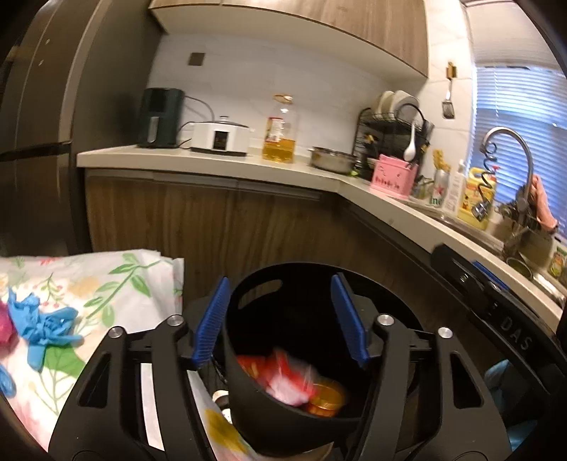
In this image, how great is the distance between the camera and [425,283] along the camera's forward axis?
1.142 feet

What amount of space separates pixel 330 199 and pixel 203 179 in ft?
1.46

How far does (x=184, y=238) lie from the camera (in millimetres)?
710

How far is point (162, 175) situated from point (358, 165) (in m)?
1.02

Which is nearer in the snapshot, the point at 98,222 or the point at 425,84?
the point at 98,222

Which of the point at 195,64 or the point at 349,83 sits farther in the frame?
the point at 349,83

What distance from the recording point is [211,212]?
69.6 centimetres

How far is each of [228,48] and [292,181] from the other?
96.8cm

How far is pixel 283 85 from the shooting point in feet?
3.47

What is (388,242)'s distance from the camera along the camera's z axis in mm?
481

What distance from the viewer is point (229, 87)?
100.4 cm

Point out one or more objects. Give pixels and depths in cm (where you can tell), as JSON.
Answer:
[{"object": "crumpled blue glove", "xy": [42, 327]}, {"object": "black bin", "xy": [293, 418]}, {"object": "orange-gold cup", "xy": [326, 399]}, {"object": "flowered cloth", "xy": [106, 283], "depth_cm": 25.3}]

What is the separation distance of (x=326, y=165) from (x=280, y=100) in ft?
1.30

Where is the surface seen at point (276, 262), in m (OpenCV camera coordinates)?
(-0.020, 0.138, 0.818)

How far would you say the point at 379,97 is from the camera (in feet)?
3.11

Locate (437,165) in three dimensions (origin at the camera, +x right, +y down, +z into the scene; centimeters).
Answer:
(71.1, -27.5, 76.4)

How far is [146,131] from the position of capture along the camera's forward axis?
0.76 meters

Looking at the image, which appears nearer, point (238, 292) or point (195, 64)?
point (238, 292)
